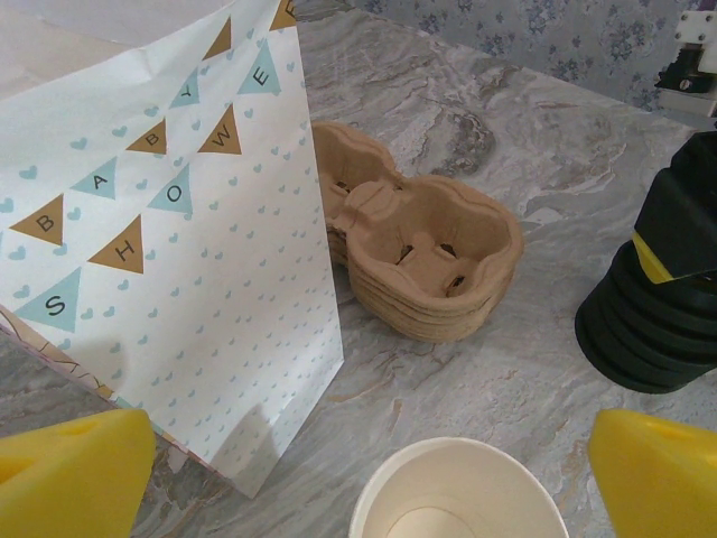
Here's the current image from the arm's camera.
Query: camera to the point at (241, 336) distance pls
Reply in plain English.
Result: I'd estimate 19.1 cm.
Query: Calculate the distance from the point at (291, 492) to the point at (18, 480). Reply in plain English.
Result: They're about 24.6 cm apart.
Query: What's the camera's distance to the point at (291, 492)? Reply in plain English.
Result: Estimated at 28.2 cm.
